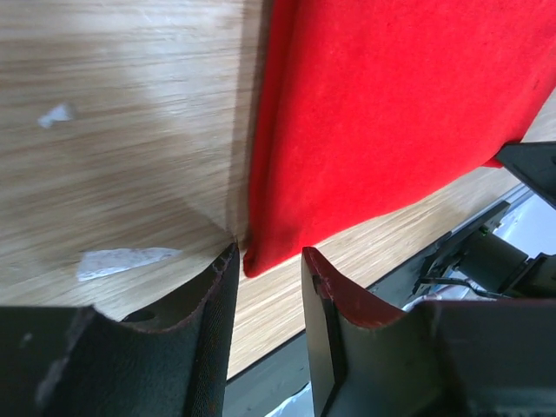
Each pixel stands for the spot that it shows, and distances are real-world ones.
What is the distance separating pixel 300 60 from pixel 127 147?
59mm

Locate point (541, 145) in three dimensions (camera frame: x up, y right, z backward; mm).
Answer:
(48, 196, -252)

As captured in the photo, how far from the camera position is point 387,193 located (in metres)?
0.205

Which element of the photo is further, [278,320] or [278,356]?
[278,356]

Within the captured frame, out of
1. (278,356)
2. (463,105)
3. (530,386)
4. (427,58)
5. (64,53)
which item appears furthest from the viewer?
(278,356)

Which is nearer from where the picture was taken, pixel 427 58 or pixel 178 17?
pixel 178 17

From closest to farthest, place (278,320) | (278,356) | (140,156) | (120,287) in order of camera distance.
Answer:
1. (140,156)
2. (120,287)
3. (278,320)
4. (278,356)

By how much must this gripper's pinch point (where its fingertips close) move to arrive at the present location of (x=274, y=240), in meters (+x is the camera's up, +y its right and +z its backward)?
(0.005, 0.002, -0.006)

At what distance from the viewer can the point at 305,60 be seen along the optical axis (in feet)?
0.358

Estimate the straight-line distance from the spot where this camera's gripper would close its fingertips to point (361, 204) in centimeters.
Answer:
7.1

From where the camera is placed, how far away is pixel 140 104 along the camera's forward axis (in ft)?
0.294

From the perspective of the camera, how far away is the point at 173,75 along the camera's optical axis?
0.091 metres

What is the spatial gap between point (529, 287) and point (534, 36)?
0.268m

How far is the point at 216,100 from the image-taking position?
0.104 metres

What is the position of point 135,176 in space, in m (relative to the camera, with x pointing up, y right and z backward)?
(0.010, -0.042, -0.101)

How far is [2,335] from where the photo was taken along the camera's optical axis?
0.032 meters

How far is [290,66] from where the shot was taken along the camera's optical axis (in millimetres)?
109

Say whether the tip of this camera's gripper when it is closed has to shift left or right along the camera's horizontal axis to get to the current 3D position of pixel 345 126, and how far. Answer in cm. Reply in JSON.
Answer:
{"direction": "right", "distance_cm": 3.1}

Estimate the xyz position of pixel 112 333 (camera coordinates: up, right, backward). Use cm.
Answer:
(-1.4, -1.9, -3.9)

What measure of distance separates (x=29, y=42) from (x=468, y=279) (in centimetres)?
49.1

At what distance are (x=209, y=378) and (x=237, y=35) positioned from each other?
90 mm

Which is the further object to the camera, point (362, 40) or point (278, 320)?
point (278, 320)

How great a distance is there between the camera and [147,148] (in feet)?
0.322

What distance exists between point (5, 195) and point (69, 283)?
37 millimetres

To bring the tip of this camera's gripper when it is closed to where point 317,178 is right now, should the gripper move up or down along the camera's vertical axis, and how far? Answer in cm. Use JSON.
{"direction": "up", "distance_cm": 3.2}

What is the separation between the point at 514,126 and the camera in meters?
0.254

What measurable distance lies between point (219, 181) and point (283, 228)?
0.045 m
